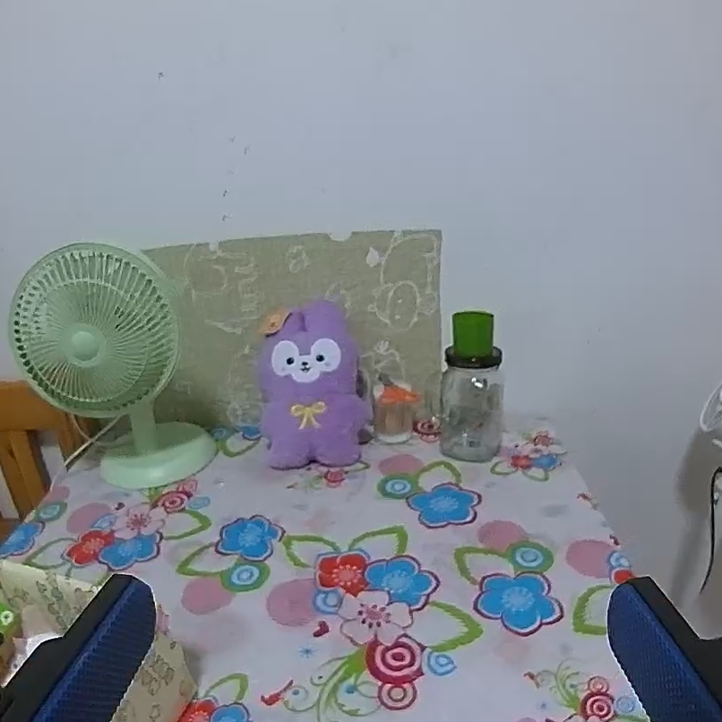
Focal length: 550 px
Q: Packing a shelf left to right in the order shown in the photo, does the purple plush toy go in before or after the green desk fan?
A: After.
Q: To slide the pale yellow cartoon-print fabric box at pixel (48,600) to the horizontal centre of the photo, which way should it move, left or right?
A: Right.
Q: In standard pixel coordinates, does the green desk fan have a larger x-coordinate than the purple plush toy?
A: No.
